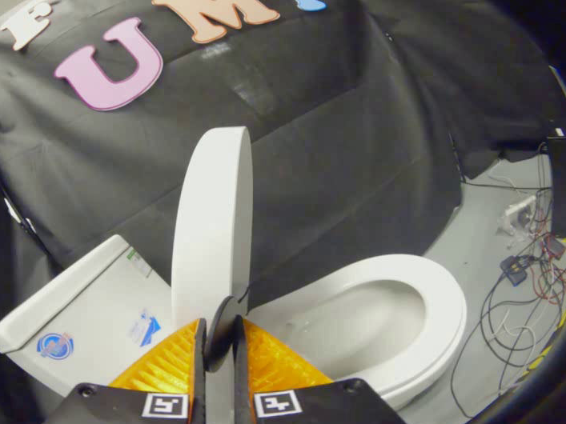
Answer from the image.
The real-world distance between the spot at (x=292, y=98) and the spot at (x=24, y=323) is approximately 81.3 cm.
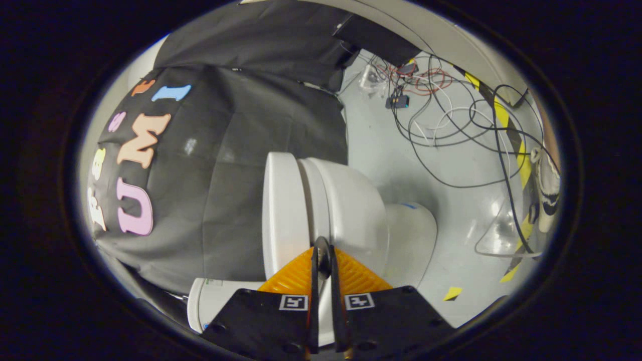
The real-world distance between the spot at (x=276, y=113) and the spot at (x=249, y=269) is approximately 91.2 cm.
